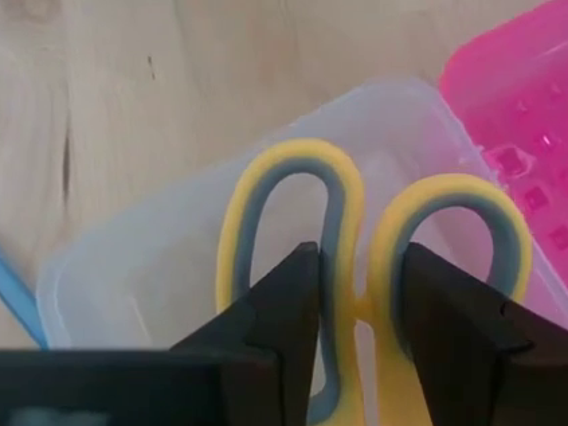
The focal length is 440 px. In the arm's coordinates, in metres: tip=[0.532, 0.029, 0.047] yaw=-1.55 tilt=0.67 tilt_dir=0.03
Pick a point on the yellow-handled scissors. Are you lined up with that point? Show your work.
Yellow-handled scissors: at (353, 210)
Where the gripper would land if lowered straight down: (361, 269)
Gap right in the picture ≈ -0.002 m
Gap up in the picture ≈ 0.012 m
Picture right, in the arm's axes = (cos(yaw), sin(yaw)) = (cos(-1.55), sin(-1.55)) = (0.021, -1.000)
Picture up, in the arm's axes = (-sin(yaw), cos(yaw)) = (1.000, 0.021)
Move = gap right * picture right + gap up * picture up = -0.002 * (0.021, -1.000) + 0.012 * (1.000, 0.021) = (0.012, 0.002) m
Target = tip + move = (0.532, 0.029) + (0.012, 0.002) = (0.544, 0.031) m
Distance to move = sqrt(0.012^2 + 0.002^2) = 0.012 m
Lined up (within 0.02 m)? 0.012 < 0.02, so yes
